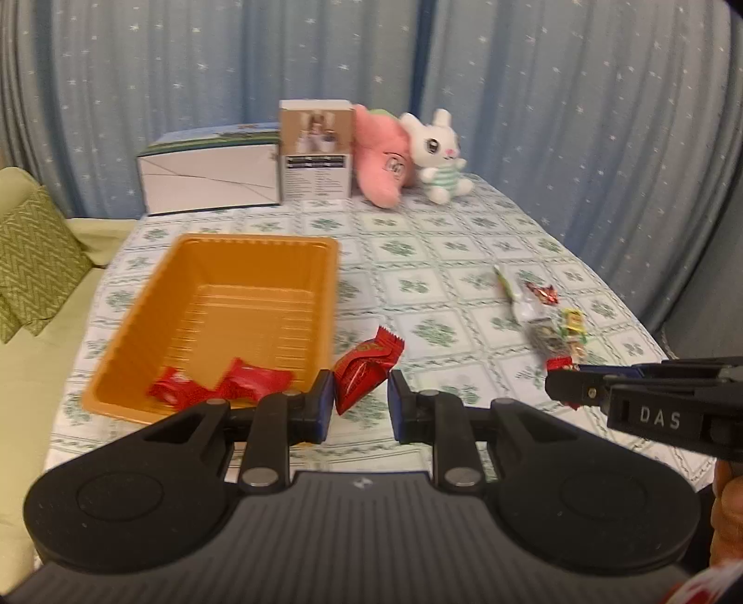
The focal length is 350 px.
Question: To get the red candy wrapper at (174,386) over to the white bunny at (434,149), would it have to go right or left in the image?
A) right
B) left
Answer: A

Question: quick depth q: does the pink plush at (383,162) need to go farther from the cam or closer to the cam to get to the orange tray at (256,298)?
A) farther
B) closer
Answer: B

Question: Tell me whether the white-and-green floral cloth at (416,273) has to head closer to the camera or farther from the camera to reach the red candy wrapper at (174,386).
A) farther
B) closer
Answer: B

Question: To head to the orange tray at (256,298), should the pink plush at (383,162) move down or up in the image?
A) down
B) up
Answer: A

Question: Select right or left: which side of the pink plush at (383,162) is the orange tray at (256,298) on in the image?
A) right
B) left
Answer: B

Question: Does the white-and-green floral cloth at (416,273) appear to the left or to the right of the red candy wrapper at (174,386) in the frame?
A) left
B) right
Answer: B

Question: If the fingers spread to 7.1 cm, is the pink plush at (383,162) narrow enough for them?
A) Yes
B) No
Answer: B

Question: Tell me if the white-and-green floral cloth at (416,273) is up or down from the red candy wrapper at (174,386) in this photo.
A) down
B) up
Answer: B

